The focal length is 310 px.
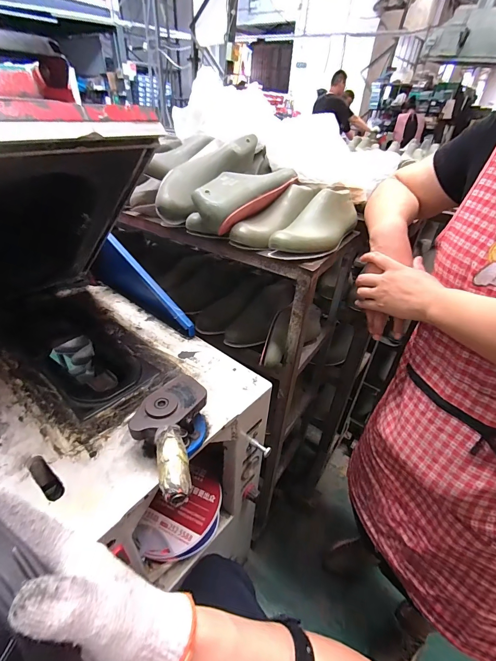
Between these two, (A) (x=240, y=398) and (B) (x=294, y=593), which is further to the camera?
(B) (x=294, y=593)

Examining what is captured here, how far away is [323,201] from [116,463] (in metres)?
0.552

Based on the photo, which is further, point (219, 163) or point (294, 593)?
point (294, 593)

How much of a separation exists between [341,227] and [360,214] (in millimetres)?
129

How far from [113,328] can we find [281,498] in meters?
0.869

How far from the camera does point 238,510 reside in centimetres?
73.7

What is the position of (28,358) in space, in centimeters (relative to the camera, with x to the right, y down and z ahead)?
(-41.0, 5.3, 57.5)

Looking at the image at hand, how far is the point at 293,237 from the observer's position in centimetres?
50.4

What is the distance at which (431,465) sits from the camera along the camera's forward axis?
0.455m

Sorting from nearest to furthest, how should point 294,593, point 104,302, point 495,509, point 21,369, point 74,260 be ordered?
1. point 495,509
2. point 21,369
3. point 74,260
4. point 104,302
5. point 294,593

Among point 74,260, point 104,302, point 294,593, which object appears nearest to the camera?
point 74,260

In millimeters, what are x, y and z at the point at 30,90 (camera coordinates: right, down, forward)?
(-262, -290, 372)

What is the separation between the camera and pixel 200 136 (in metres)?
0.699

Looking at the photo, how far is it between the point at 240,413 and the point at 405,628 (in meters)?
0.961

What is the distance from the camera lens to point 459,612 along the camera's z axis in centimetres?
50.7

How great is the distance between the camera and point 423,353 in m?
0.495

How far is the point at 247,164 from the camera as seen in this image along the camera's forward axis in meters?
0.667

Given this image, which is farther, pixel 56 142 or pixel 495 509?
pixel 495 509

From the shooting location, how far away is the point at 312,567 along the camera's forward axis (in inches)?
40.54

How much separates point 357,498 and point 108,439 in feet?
1.928

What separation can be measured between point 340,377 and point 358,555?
25.04 inches

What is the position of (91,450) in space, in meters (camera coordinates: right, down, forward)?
(-0.223, 0.173, 0.441)

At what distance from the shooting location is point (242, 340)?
2.289 ft
